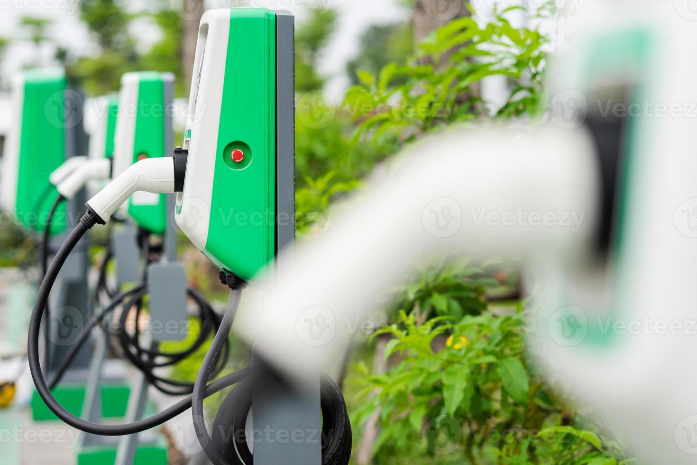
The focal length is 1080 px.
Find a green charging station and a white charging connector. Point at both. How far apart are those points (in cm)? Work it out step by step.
Green charging station: pixel (232, 141), depth ≈ 164.0 cm
White charging connector: pixel (134, 182), depth ≈ 172.0 cm
Gap in the image plane ≈ 17.4 cm
Depth gap = 172.0 − 164.0 = 8.0 cm
Distance = √(gap in the image plane² + depth gap²) = √(17.4² + 8.0²) = 19.2 cm
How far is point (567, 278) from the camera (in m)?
1.497
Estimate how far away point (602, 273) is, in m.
1.455
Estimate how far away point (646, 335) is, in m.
1.423
